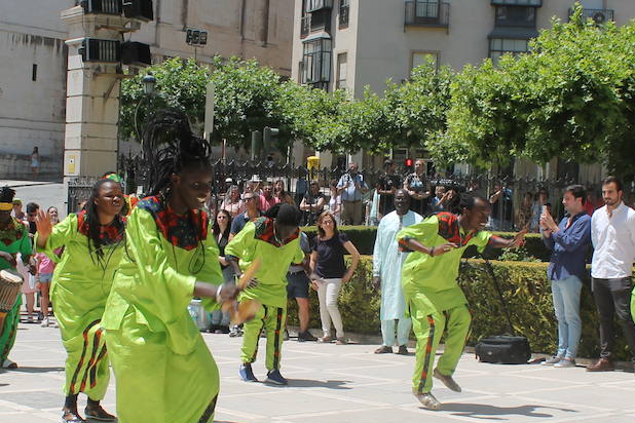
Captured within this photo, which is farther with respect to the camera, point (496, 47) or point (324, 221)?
point (496, 47)

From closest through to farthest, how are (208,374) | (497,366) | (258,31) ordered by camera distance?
(208,374) < (497,366) < (258,31)

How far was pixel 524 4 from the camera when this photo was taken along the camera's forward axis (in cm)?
4331

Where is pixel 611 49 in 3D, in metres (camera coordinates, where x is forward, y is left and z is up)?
(30.04, -7.55, 4.14)

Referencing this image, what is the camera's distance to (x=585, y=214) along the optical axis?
13.0m

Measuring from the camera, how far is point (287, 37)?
55.0m

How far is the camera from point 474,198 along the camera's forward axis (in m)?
9.68

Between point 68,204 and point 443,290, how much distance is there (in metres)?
11.3

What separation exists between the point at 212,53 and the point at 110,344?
45857 millimetres

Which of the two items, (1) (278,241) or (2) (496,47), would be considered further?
(2) (496,47)

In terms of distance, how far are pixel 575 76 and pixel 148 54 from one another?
12.3 m

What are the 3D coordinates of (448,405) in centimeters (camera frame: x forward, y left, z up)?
(980, -111, -165)

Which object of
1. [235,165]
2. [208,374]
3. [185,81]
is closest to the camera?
[208,374]

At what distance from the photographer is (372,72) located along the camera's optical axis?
145 ft

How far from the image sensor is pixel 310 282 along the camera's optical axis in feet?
50.8

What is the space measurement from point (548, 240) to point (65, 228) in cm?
522

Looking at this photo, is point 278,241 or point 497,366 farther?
point 497,366

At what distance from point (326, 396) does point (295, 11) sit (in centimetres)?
4604

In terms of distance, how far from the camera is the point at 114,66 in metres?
21.4

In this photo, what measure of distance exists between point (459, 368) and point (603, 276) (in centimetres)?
181

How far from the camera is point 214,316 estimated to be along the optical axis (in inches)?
647

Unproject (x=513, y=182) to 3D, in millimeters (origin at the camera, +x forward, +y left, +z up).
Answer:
(23707, -3989, 590)

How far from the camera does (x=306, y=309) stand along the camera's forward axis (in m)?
15.4
